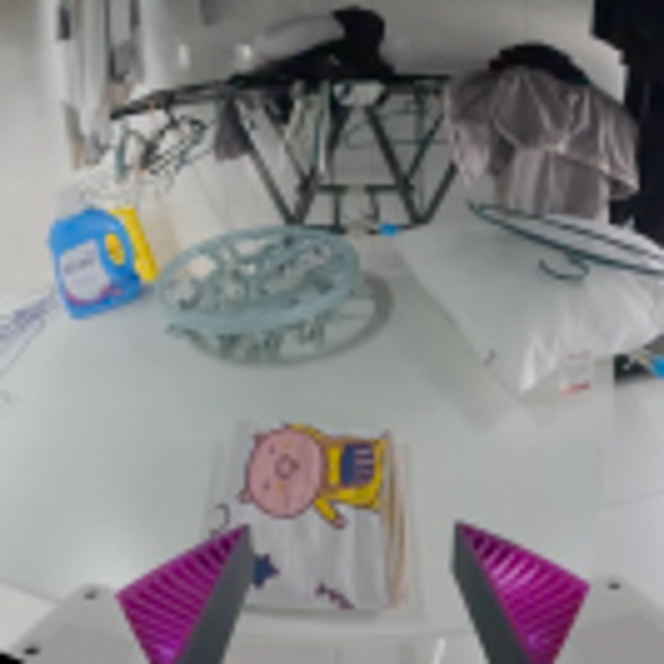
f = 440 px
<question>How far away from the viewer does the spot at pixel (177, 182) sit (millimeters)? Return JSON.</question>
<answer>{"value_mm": 1736}</answer>
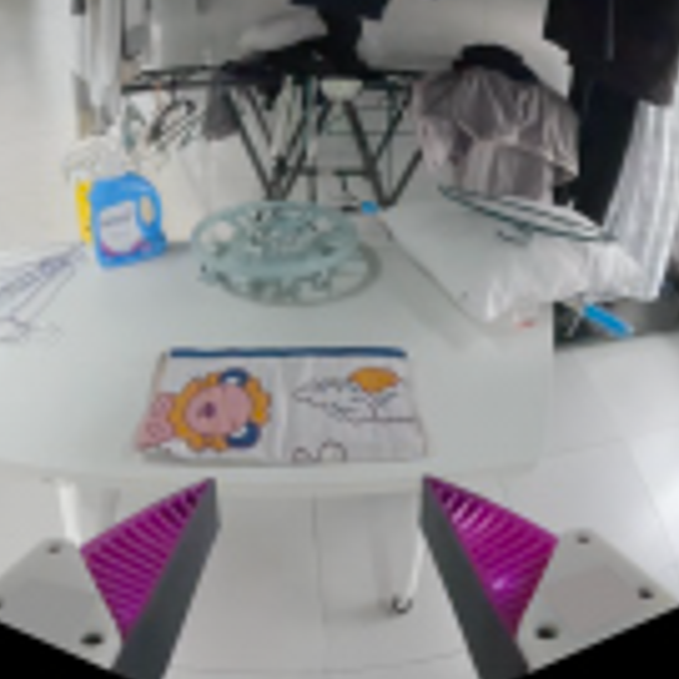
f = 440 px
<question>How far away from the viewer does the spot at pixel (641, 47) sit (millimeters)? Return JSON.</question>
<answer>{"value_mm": 824}</answer>
